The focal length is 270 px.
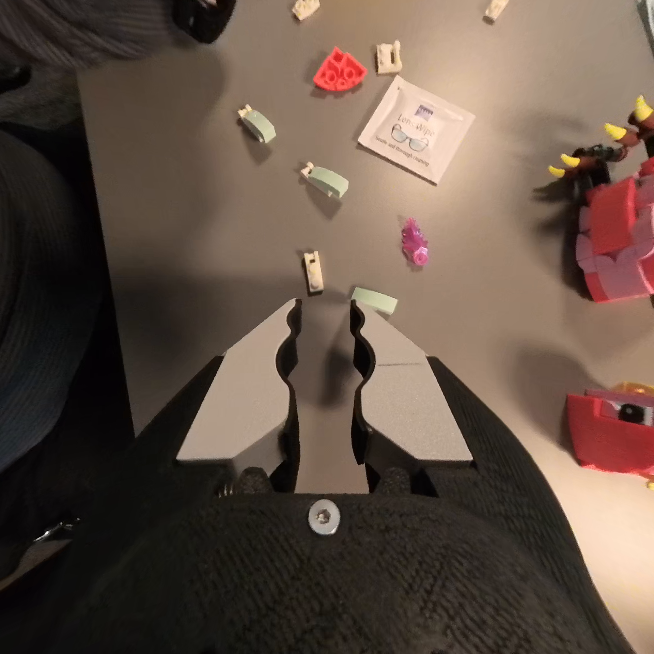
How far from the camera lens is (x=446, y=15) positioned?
17.7cm

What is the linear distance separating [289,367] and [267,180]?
0.407ft

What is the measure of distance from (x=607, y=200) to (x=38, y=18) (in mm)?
322

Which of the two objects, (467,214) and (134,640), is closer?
(134,640)

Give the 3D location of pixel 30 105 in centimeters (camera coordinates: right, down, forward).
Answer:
(-33.1, -24.8, 30.7)

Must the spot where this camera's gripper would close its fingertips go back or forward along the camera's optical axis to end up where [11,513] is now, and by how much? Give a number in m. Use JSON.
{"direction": "forward", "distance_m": 0.062}

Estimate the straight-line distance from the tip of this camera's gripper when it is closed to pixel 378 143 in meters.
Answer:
0.104

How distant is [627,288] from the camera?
134 millimetres

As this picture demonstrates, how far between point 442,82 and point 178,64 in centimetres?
17.0

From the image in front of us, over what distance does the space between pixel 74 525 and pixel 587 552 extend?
41.4cm

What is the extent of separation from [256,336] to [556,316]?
0.164m

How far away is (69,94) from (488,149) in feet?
1.480

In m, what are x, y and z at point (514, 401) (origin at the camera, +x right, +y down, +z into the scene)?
(0.103, 0.041, 0.150)

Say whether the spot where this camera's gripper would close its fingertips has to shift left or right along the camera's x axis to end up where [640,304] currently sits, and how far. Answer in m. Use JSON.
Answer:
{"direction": "right", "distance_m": 0.176}

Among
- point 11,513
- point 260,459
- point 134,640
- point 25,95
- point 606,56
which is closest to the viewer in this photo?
point 134,640

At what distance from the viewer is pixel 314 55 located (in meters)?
0.176

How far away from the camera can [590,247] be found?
14.6cm

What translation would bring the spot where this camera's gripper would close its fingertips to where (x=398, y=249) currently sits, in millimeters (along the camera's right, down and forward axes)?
(43, -32, 8)

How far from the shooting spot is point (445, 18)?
17.7cm

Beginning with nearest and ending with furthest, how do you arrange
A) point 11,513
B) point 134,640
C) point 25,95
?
point 134,640 → point 11,513 → point 25,95

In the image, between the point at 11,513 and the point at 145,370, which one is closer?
the point at 145,370

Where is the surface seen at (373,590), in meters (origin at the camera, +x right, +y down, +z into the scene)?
(0.007, 0.040, 0.042)

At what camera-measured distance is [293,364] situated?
11.0 centimetres

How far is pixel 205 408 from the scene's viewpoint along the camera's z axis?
0.251 ft

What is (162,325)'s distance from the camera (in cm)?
16.0

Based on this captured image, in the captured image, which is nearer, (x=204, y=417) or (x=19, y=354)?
(x=204, y=417)

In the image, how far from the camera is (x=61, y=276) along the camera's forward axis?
0.709ft
